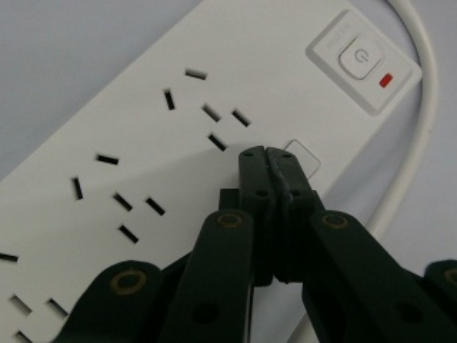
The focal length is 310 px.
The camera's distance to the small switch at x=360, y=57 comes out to 12.3cm.
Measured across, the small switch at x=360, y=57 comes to 1.3cm.
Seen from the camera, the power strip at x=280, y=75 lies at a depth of 12.0cm.
